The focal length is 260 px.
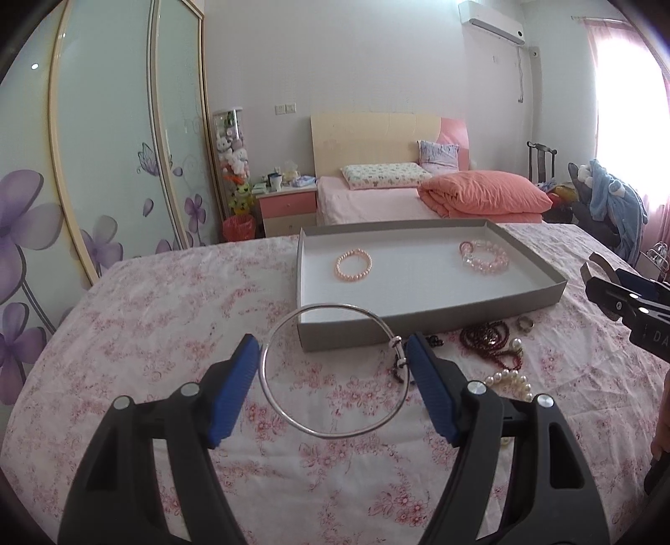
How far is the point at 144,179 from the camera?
3.248ft

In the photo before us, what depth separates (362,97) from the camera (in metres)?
1.828

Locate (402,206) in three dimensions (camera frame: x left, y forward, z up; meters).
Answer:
(-0.400, 1.447, 0.392)

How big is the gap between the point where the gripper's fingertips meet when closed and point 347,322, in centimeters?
7.6

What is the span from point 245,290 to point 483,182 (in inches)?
51.48

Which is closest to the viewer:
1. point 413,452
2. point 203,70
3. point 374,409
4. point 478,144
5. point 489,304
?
point 413,452

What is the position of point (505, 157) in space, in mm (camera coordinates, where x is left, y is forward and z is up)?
(-1932, 2218, 1311)

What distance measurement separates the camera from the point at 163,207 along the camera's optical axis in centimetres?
118.7

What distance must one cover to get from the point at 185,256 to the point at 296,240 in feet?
0.676

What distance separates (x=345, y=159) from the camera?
2.025 metres

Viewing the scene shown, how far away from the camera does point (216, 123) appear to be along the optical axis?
5.418ft

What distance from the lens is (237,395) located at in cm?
8.4

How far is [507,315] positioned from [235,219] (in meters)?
2.024

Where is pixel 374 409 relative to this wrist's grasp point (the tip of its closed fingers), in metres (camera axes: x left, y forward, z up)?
(-0.030, 0.040, -0.066)

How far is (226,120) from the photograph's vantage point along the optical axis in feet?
5.383

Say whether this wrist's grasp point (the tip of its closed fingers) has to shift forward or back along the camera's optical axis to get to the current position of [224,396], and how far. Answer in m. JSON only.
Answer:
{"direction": "back", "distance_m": 0.057}

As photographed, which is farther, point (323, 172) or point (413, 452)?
point (323, 172)

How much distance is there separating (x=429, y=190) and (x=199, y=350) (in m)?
1.557

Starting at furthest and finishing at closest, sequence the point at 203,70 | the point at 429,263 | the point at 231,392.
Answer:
the point at 203,70 → the point at 429,263 → the point at 231,392

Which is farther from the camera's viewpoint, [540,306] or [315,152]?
[315,152]

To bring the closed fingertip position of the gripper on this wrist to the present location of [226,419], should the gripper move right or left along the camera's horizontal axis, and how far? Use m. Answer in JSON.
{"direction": "left", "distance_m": 0.036}

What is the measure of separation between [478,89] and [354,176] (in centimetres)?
177.4

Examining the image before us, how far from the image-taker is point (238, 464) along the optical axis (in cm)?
13.2

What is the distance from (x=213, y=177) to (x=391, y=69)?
1836 mm

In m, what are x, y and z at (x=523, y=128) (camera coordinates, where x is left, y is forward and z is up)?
(-2.215, 2.033, 1.690)

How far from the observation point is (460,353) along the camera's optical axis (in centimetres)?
20.6

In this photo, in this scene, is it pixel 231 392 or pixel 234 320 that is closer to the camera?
pixel 231 392
